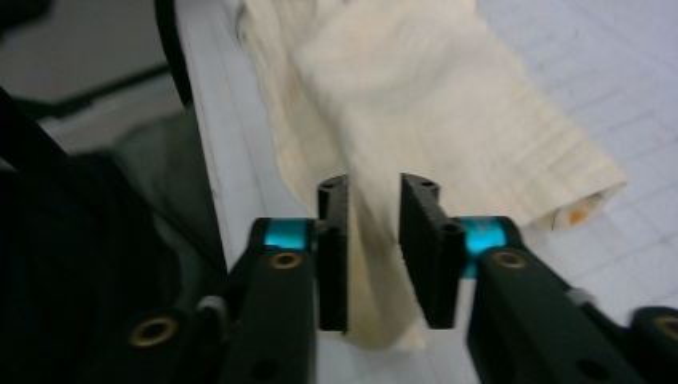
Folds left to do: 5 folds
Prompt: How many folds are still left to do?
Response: There are 5 folds left to do.

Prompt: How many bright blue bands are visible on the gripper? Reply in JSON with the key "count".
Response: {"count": 2}

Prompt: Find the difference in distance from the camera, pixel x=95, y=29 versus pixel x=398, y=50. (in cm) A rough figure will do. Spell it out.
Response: one hundred thirty-four centimetres

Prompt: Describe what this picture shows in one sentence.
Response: A black gripper with blue bands is positioned at a cream cloth lying on a white surface marked with grid lines.

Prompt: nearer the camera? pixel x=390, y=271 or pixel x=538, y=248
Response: pixel x=390, y=271

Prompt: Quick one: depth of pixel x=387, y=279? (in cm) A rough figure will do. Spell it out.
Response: thirteen centimetres

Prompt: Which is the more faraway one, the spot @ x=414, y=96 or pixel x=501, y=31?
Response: pixel x=501, y=31

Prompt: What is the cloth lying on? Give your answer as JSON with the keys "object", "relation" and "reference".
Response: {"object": "cloth", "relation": "on", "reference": "white surface with grid lines"}

